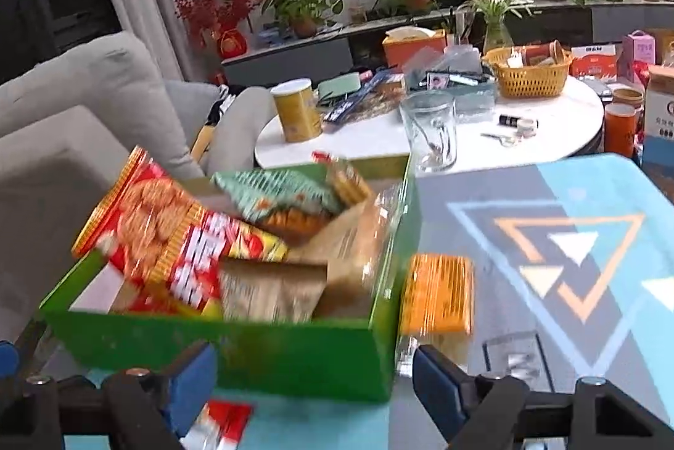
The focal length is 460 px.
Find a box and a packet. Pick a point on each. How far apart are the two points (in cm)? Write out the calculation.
Box: at (334, 358), depth ~ 24.1 cm
Packet: at (166, 244), depth ~ 29.0 cm
Difference across the image ~ 12.3 cm
Depth difference = 29.0 - 24.1 = 4.9 cm
Straight-line distance = sqrt(difference across the image**2 + depth difference**2) = sqrt(12.3**2 + 4.9**2) = 13.2 cm
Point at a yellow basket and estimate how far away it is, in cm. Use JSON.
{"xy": [543, 79], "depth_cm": 79.0}
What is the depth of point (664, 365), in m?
0.207
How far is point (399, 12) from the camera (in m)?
2.078
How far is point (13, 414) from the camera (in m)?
0.070
